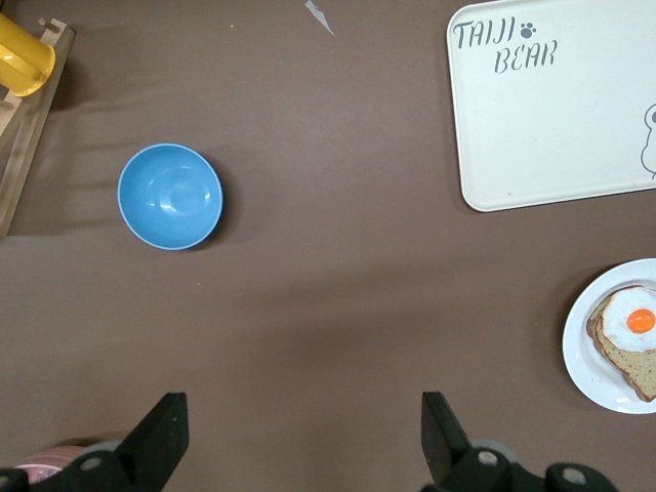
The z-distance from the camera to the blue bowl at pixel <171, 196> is 55.1 centimetres.
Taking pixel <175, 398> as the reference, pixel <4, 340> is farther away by 44.7 centimetres.
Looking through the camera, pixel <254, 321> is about 57.6 centimetres away.
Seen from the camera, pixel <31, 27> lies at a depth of 53.2 centimetres.
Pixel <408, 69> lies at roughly 52.2 centimetres from the camera.
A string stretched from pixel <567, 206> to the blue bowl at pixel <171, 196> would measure 54.6 centimetres.
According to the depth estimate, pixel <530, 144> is 53.0 centimetres from the camera.
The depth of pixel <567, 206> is 54.1 centimetres.
